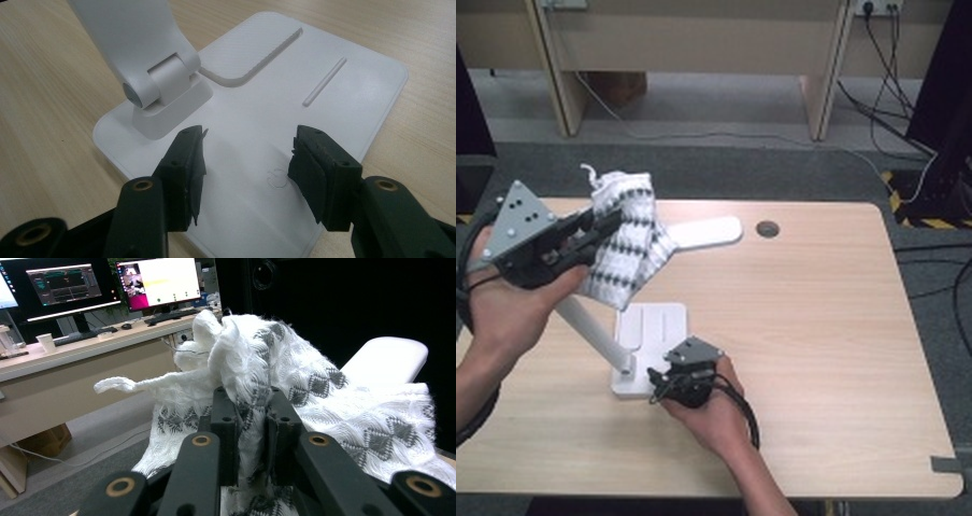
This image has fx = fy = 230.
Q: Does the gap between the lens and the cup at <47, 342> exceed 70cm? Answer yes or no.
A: Yes
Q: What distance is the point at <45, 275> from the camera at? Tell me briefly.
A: The camera is 148cm from the point at <45, 275>.
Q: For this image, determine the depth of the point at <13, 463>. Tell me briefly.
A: It's about 143cm away.
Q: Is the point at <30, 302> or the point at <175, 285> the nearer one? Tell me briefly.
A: The point at <30, 302> sits closer.
